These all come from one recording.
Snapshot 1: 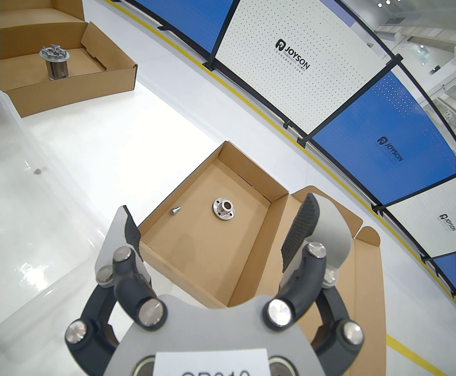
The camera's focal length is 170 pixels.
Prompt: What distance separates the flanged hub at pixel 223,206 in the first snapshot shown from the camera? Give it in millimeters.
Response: 376 millimetres

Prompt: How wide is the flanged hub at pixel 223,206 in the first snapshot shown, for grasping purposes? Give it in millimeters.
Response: 47 millimetres

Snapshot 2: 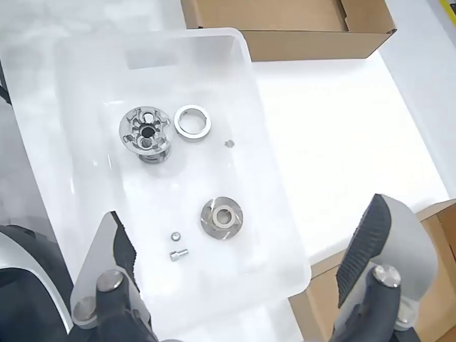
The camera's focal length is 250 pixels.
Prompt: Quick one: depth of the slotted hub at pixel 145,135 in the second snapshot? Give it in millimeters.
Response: 277 millimetres

